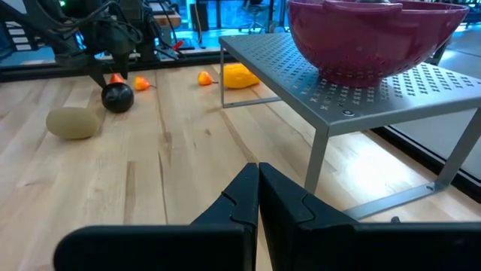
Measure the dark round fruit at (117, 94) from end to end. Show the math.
True size ≈ 5.6 cm
Edges: (117, 83), (117, 112)
Size in pixels = 112 - 83 = 29 px
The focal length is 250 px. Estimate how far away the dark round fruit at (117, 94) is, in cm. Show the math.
Distance from the camera = focal length × true size / size in pixels = 250 × 5.6 / 29 = 48.3 cm
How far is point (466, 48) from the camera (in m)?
3.808
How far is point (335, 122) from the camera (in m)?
0.180
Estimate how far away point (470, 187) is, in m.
0.301
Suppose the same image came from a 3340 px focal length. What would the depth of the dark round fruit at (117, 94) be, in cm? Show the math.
Distance from the camera = focal length × true size / size in pixels = 3340 × 5.6 / 29 = 645.0 cm
